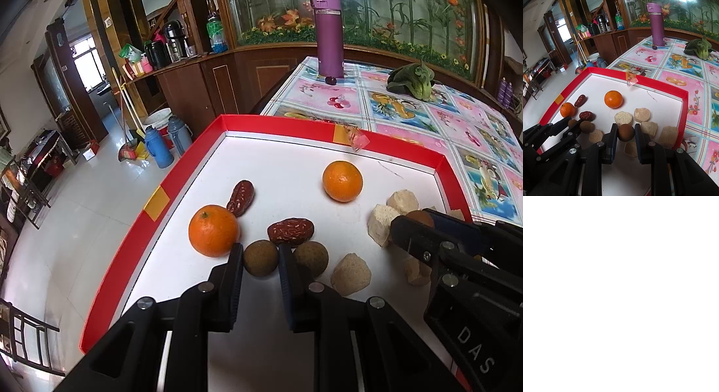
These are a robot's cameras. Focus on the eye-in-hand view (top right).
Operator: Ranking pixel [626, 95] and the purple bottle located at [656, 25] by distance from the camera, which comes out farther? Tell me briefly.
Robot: The purple bottle located at [656, 25].
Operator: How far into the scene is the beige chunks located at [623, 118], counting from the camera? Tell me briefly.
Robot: Around 142 mm.
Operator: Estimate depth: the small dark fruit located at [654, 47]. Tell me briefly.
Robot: 333 mm, roughly.
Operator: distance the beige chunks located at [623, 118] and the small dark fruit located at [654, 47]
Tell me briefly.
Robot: Somewhere around 339 mm.
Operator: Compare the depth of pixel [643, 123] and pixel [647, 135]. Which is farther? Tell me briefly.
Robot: Farther: pixel [643, 123]
